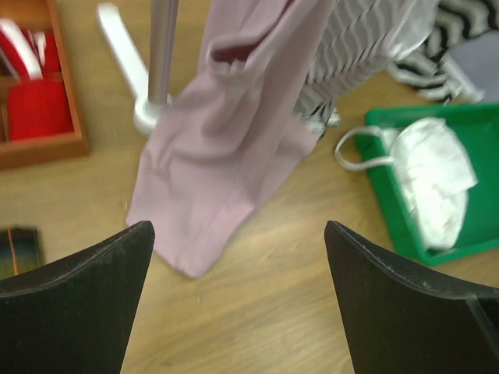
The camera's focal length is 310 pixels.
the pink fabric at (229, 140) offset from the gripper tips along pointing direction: 7.5 inches.
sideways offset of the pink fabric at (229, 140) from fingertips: Left by 0.7 inches.
